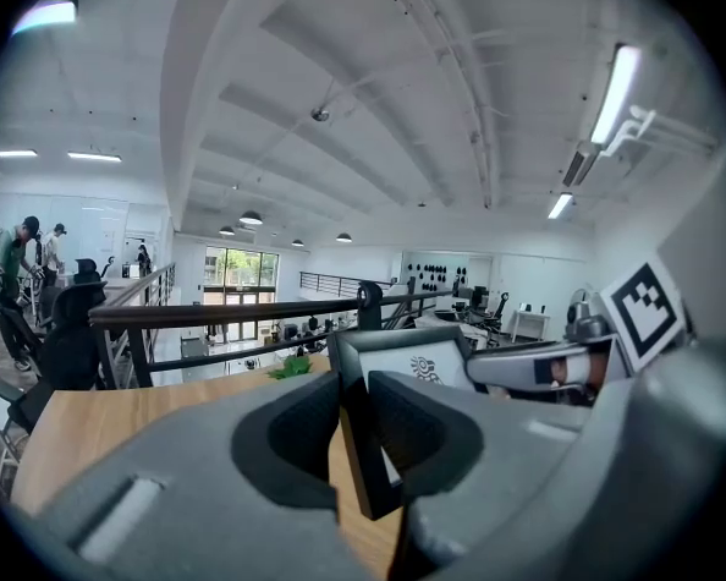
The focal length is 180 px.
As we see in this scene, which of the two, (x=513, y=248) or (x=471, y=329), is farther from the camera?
(x=513, y=248)

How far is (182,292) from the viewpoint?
16.047ft

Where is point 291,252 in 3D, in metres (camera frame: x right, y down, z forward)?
(-2.834, -1.504, 6.917)

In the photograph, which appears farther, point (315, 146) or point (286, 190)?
point (286, 190)

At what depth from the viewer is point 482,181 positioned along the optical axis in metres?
3.125

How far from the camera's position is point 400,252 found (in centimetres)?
578.3

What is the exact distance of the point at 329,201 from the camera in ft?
18.322

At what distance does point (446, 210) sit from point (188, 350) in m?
9.762

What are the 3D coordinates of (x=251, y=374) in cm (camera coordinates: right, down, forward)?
(-45.5, 35.2, 64.9)

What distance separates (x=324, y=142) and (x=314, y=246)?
4.466 metres

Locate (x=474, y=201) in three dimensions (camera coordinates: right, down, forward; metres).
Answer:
(3.251, -2.543, 4.580)

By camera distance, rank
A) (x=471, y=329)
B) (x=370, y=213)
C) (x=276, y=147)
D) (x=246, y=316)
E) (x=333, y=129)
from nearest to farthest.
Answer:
(x=246, y=316), (x=471, y=329), (x=333, y=129), (x=276, y=147), (x=370, y=213)

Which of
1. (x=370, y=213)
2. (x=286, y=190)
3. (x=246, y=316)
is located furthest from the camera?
(x=370, y=213)

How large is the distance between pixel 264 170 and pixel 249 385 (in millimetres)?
4831

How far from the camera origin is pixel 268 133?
2.508 meters

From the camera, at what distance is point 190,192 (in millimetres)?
3761

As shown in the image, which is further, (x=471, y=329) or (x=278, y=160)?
(x=278, y=160)

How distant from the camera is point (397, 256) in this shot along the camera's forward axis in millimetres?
5814

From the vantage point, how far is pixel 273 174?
12.441 feet

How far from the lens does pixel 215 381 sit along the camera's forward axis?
0.541 meters

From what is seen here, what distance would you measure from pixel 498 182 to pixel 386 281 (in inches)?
157.05

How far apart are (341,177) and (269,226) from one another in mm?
3563

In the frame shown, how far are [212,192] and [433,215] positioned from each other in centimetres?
677.5
